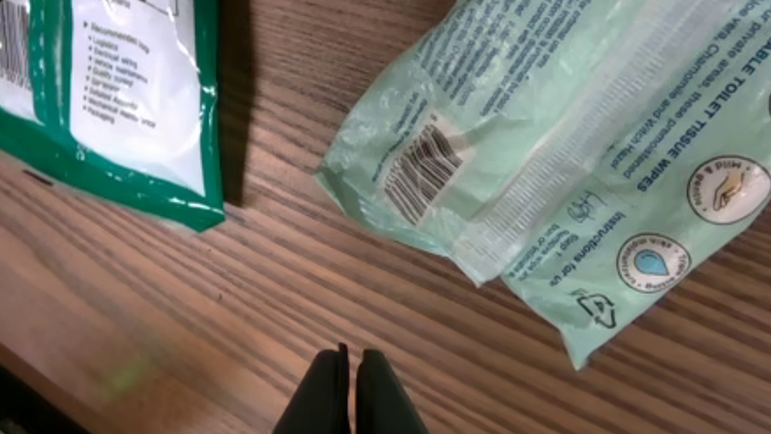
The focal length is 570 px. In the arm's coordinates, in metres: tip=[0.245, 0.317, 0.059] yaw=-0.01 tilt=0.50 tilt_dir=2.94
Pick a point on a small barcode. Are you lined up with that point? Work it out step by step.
Small barcode: at (424, 167)
Going straight down, the gripper lands at: (445, 259)
Gap right in the image ~ -0.006 m
Gap up in the image ~ 0.022 m
Image right, in the arm's axes = (cos(yaw), sin(yaw)) = (cos(-0.01), sin(-0.01)) = (1.000, -0.010)
Image up, in the arm's axes = (-sin(yaw), cos(yaw)) = (0.010, 1.000)
Move = gap right * image right + gap up * image up = -0.006 * (1.000, -0.010) + 0.022 * (0.010, 1.000) = (-0.006, 0.022) m
Goal = tip + move = (0.245, 0.317) + (-0.006, 0.022) = (0.239, 0.339) m
Length of the move = sqrt((-0.006)**2 + 0.022**2) = 0.023 m
Lined up (within 0.02 m)? 0.023 >= 0.02, so no
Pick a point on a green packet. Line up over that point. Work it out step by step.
Green packet: at (675, 39)
Going straight down, the gripper lands at: (445, 259)
Gap right in the image ~ 0.038 m
Gap up in the image ~ 0.053 m
Image right, in the arm's axes = (cos(yaw), sin(yaw)) = (cos(-0.01), sin(-0.01)) = (1.000, -0.010)
Image up, in the arm's axes = (-sin(yaw), cos(yaw)) = (0.010, 1.000)
Move = gap right * image right + gap up * image up = 0.038 * (1.000, -0.010) + 0.053 * (0.010, 1.000) = (0.039, 0.053) m
Goal = tip + move = (0.245, 0.317) + (0.039, 0.053) = (0.284, 0.370) m
Length of the move = sqrt(0.039**2 + 0.053**2) = 0.066 m
Lined up before the move (within 0.02 m)? 0.066 >= 0.02, so no
